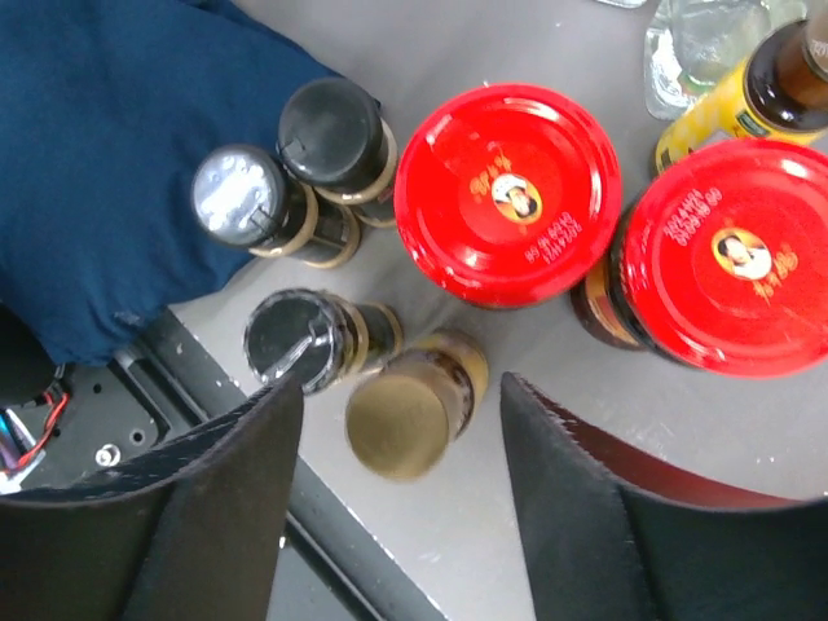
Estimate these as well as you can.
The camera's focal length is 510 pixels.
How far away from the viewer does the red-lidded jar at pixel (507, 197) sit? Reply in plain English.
The red-lidded jar at pixel (507, 197) sits 5.7 in from the camera.
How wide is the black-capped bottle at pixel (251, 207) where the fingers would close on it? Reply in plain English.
The breadth of the black-capped bottle at pixel (251, 207) is about 1.3 in.
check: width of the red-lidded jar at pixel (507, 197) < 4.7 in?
Yep.
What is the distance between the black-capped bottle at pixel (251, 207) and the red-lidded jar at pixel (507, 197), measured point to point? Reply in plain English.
The vector from the black-capped bottle at pixel (251, 207) to the red-lidded jar at pixel (507, 197) has a length of 3.9 in.
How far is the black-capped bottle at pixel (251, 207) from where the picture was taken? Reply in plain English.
From the viewpoint of this photo, the black-capped bottle at pixel (251, 207) is 7.5 in away.
